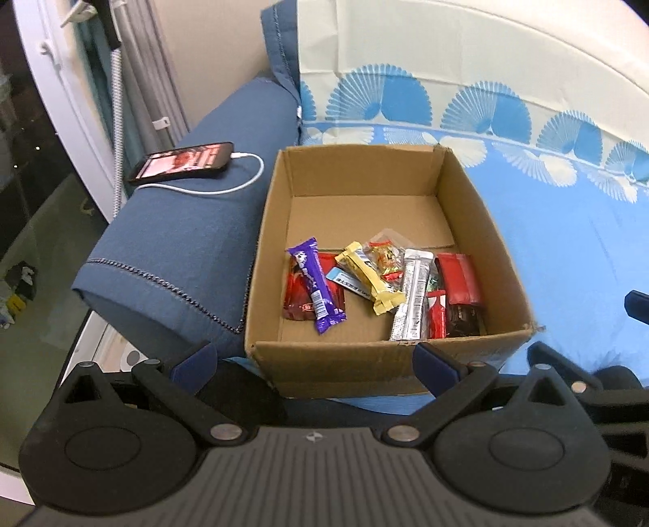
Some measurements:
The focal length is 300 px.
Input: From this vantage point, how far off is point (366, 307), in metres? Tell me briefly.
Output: Somewhere near 0.386 metres.
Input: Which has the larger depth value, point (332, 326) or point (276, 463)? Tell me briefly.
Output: Looks like point (332, 326).
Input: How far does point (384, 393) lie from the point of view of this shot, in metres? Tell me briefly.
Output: Looks like 0.333 metres.
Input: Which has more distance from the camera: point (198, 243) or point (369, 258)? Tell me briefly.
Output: Point (369, 258), by depth.
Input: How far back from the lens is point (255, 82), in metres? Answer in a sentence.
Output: I'd say 0.679 metres.
